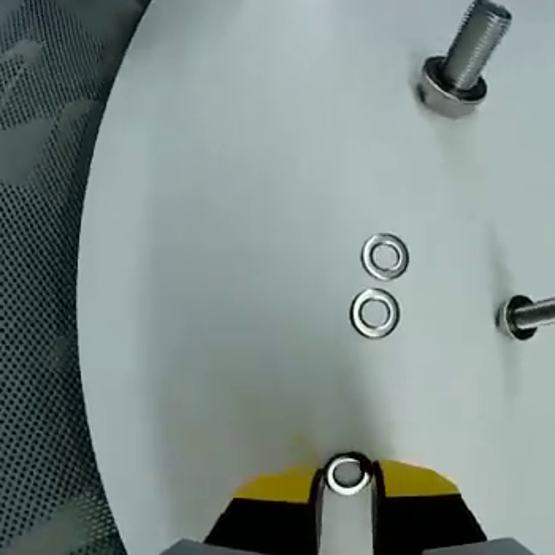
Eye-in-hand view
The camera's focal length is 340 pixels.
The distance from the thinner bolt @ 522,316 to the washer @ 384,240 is 7 cm.
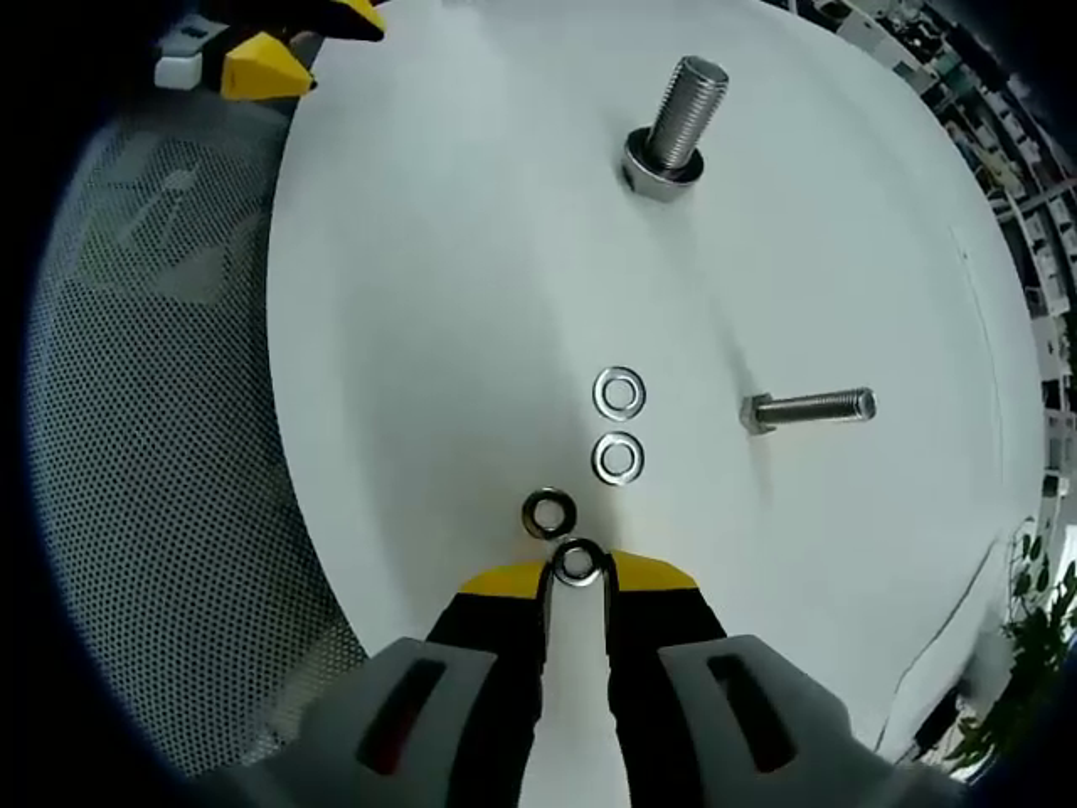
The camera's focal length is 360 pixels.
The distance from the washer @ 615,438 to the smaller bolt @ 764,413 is 6 cm.
